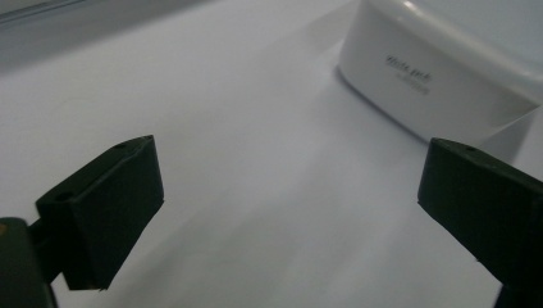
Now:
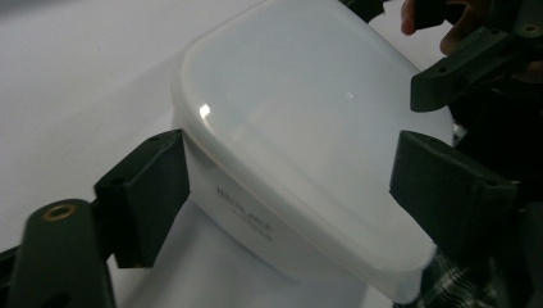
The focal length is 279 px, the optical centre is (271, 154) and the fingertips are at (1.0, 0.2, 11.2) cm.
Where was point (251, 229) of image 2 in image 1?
[409, 88]
